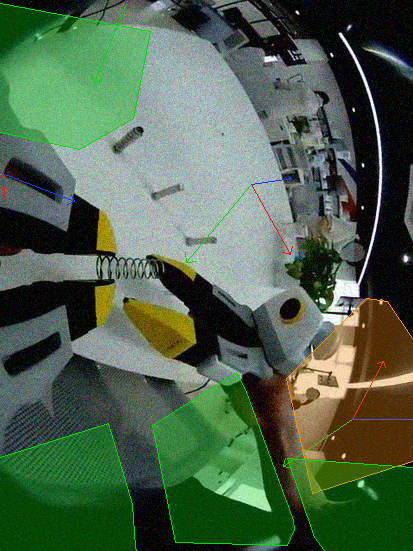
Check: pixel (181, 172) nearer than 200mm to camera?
no

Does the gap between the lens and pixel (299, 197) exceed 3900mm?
no

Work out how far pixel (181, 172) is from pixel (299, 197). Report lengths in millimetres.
About 2658mm, straight-line.

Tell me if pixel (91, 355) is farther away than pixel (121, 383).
no

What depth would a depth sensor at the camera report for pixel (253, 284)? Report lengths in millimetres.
Approximately 592mm.

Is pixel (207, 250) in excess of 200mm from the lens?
yes

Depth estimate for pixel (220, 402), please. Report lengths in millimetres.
The camera is 2173mm from pixel (220, 402).

